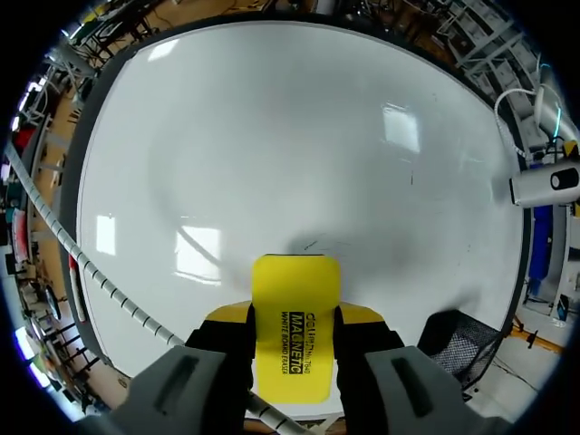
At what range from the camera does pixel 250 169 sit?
161mm

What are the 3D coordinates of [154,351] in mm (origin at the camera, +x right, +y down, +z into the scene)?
(-180, 165, 151)

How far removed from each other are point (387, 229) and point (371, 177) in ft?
0.173

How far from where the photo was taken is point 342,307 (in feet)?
0.305

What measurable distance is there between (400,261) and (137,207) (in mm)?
281

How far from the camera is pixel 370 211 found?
167 millimetres

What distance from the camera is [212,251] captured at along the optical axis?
0.520 feet

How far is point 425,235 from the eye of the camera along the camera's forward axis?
0.172 m

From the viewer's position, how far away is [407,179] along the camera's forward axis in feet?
0.558

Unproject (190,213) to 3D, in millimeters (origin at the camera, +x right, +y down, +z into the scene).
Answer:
(-96, -8, 157)

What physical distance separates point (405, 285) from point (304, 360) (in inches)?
5.49

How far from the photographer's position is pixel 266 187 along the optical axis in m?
0.162

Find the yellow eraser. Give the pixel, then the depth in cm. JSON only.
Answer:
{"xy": [294, 317], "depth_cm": 9.2}

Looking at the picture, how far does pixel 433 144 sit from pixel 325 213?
167 mm

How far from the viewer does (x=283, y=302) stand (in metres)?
0.094
